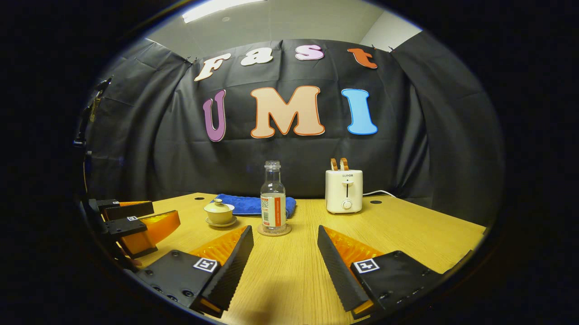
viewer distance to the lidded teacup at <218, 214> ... 32.0 cm
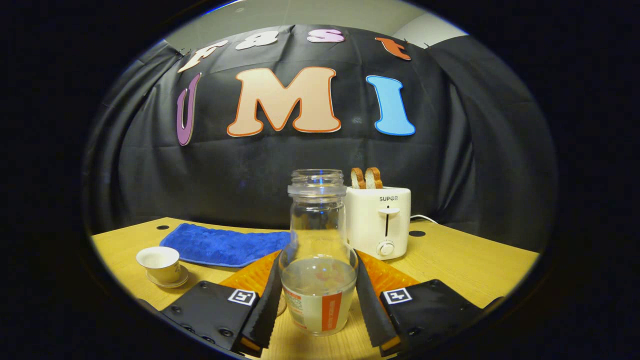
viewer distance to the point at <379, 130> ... 45.5 cm
